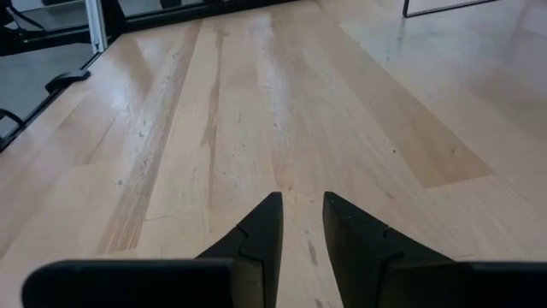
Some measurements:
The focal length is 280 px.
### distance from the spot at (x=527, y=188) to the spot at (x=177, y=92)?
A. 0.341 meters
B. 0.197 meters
A. 0.341 meters

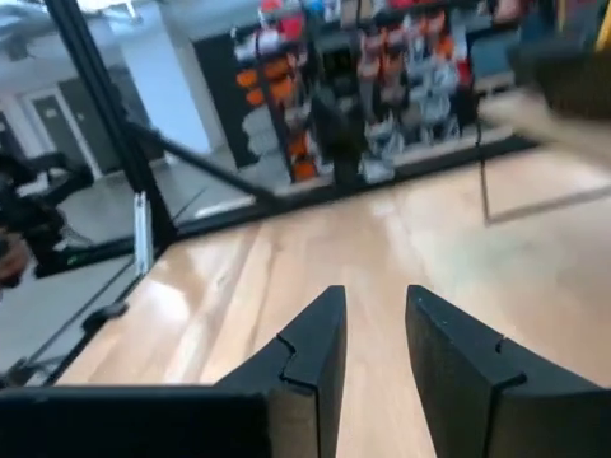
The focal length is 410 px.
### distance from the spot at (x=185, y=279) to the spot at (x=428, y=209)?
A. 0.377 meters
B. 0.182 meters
A. 0.377 meters

